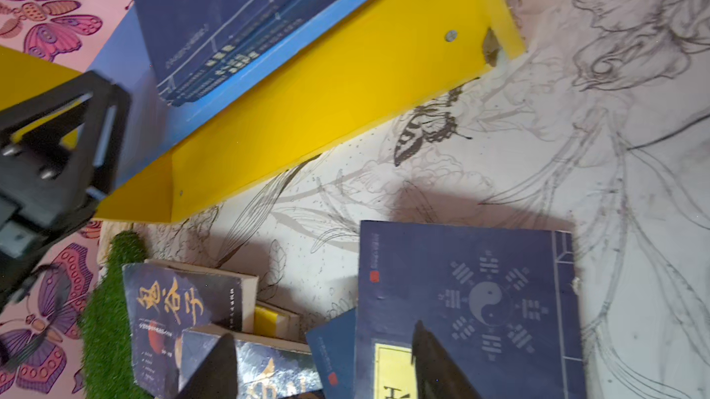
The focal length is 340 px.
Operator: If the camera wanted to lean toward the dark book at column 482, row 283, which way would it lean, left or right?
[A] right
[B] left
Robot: [A] right
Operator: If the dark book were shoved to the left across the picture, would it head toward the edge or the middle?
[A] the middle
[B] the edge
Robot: [A] the middle
